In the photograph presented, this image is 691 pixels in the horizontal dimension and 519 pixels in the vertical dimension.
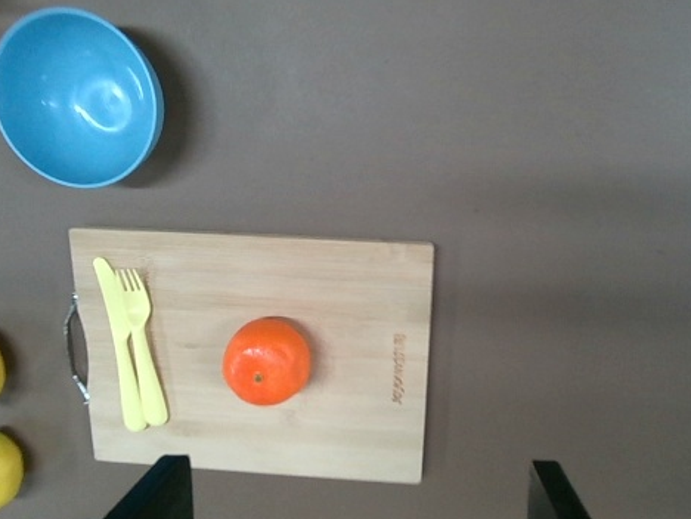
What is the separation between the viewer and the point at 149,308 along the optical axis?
1.789 ft

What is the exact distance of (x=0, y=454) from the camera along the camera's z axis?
1.932ft

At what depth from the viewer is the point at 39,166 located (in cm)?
49.4

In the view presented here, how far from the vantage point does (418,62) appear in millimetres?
477

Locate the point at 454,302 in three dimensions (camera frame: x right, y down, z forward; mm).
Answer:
(100, 39, 519)

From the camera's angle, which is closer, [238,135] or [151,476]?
[151,476]

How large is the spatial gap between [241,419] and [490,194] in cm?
31.9

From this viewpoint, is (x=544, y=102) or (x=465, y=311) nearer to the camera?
(x=544, y=102)

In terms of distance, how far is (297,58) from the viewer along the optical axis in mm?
490

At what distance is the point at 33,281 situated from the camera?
570 mm

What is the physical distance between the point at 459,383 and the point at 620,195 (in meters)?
0.224

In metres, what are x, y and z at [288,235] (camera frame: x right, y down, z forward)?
(-0.050, -0.021, 0.520)

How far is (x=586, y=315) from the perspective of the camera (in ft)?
1.656

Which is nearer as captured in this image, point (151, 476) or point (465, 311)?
point (151, 476)

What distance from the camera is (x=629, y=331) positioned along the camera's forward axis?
50.3cm

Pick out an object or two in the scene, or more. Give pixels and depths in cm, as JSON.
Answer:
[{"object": "wooden cutting board", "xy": [321, 432], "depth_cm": 55.5}]

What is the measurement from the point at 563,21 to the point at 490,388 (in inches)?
12.91

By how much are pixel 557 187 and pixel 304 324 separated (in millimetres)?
257
